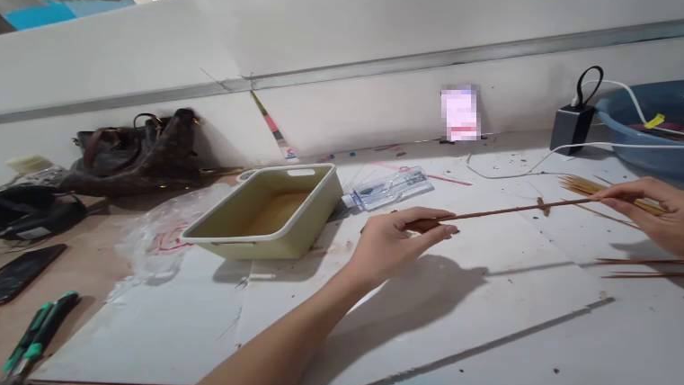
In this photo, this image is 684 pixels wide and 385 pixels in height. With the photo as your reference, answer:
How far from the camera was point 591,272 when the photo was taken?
1.005 ft

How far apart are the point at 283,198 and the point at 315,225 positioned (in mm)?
198

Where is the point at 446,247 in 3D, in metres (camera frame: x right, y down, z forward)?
(0.162, 0.115, 0.416)

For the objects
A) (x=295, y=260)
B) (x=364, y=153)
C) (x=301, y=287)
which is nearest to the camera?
(x=301, y=287)

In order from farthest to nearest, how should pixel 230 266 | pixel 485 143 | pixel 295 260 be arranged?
pixel 485 143 > pixel 230 266 > pixel 295 260

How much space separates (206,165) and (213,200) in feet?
1.554

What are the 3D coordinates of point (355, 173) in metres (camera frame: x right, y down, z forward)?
(0.037, -0.066, 0.723)

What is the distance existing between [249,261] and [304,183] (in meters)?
0.244

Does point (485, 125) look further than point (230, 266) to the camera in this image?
Yes

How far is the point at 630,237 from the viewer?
1.083 feet

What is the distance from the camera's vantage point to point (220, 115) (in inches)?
33.39

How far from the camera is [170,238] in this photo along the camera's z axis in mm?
686

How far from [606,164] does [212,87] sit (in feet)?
3.063

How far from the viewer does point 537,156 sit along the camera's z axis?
1.844ft

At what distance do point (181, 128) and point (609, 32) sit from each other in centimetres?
104.0

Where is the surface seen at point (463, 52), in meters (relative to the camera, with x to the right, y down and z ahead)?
(0.245, -0.384, 0.515)

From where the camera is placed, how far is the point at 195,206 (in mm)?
641

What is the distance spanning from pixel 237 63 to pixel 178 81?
0.170 meters

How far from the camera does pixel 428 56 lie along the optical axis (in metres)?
0.567

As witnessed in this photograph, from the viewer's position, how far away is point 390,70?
607mm

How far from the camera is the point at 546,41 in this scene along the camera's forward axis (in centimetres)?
45.1

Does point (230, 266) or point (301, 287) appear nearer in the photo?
point (301, 287)
